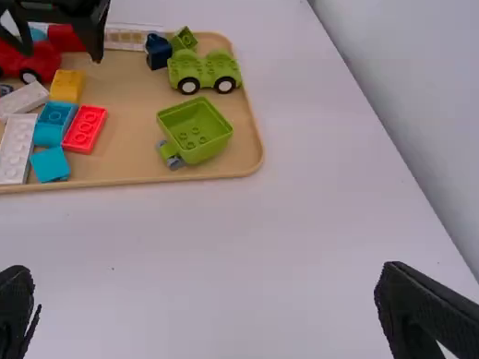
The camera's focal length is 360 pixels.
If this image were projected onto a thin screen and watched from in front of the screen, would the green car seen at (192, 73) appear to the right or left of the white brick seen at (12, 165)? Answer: right
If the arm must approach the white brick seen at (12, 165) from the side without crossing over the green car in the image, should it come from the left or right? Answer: left
